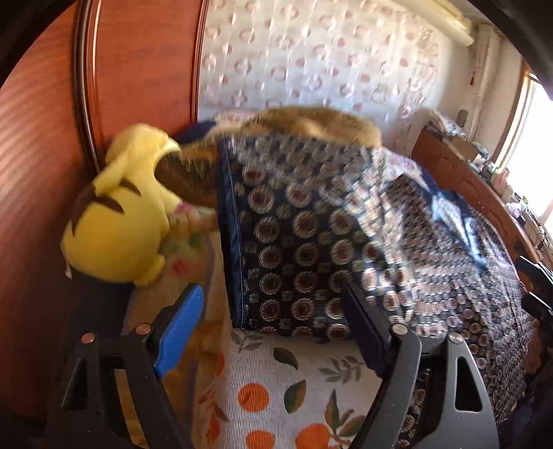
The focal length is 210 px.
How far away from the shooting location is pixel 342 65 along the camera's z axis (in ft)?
4.414

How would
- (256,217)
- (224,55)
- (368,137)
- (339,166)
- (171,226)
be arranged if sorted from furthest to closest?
(224,55), (171,226), (368,137), (339,166), (256,217)

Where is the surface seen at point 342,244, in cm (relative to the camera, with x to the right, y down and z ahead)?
(4.4, 0.7, 12.8)

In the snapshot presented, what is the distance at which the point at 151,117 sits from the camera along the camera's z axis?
0.578 m

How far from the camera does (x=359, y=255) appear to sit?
130 millimetres

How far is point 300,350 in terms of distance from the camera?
0.133 metres

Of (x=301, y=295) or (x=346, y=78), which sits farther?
(x=346, y=78)

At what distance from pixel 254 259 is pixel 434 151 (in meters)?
2.223

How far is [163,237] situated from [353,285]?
421 millimetres

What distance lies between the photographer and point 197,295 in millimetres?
100

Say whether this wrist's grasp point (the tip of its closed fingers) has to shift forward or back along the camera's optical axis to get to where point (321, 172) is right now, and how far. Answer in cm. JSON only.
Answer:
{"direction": "forward", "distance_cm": 2.4}

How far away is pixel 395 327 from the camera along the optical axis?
2.67 inches

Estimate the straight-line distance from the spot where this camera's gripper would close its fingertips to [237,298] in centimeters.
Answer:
2.2

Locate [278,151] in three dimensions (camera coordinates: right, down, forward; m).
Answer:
(0.006, -0.067, 0.165)

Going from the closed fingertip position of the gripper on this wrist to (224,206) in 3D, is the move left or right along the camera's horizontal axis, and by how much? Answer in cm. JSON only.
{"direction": "left", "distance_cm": 2.8}

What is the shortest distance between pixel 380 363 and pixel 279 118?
282 millimetres

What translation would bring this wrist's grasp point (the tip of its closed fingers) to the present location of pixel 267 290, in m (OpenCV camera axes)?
(-0.002, 0.002, 0.002)

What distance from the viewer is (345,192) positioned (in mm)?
145

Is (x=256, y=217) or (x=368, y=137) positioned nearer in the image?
(x=256, y=217)

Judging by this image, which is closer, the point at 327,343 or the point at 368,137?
the point at 327,343

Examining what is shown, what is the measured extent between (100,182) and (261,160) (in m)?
0.318

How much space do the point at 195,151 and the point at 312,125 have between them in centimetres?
16.3

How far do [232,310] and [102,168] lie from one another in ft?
1.735

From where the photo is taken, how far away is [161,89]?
1.878 ft

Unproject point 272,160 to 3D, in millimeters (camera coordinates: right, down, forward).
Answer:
(1, -55, 155)

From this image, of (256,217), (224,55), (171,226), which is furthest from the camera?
(224,55)

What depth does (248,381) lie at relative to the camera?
113 millimetres
